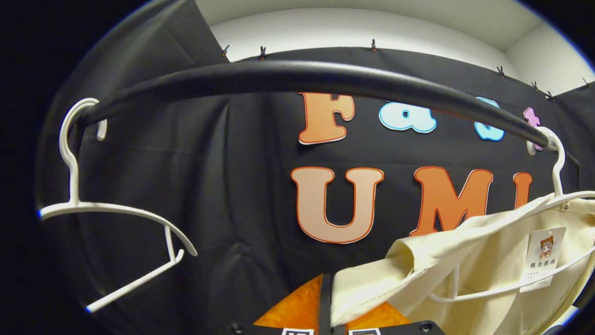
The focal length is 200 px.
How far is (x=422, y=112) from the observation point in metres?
0.660

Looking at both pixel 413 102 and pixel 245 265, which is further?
pixel 245 265

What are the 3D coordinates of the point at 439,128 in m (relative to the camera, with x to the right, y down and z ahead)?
(0.551, -0.193, 0.626)

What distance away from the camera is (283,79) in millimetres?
82

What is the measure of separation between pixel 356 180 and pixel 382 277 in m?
0.595

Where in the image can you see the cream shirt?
[493,268]

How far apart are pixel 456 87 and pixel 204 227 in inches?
49.42

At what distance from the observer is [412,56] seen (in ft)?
2.430

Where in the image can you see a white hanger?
[559, 182]

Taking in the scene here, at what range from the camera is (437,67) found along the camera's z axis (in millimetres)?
687

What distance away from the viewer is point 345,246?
664 millimetres

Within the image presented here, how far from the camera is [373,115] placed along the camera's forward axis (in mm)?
720

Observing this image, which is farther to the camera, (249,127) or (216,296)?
(249,127)

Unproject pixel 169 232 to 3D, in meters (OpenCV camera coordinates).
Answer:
(-0.161, 0.081, 0.192)

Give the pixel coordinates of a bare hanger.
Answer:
(102, 207)

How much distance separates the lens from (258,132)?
0.835m

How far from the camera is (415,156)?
0.634 metres

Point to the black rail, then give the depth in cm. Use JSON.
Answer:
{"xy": [308, 80], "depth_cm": 8.2}

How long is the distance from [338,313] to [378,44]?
1.238 meters

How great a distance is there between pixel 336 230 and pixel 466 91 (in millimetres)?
950
